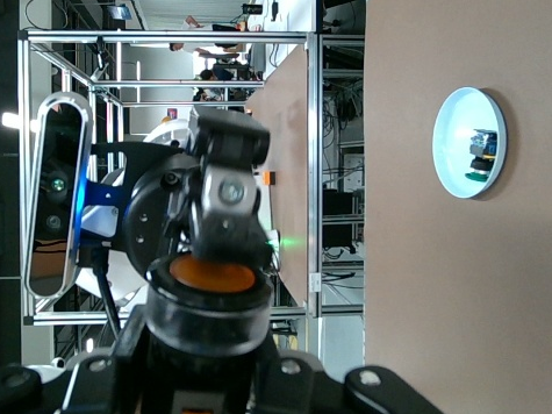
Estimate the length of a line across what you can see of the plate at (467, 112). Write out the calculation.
Real size ≈ 18.1 cm
Edge pixels: (469, 87), (469, 197)
Size in the image = 197 - 87 = 110 px
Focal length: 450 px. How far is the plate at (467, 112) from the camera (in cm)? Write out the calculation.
Depth = focal length * real size / size in the image = 450 * 18.1 / 110 = 74.0 cm
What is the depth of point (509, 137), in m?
0.667
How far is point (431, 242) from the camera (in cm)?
88.9
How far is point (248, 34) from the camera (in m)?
1.954
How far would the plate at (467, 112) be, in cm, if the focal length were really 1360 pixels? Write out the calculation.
Depth = focal length * real size / size in the image = 1360 * 18.1 / 110 = 223.8 cm
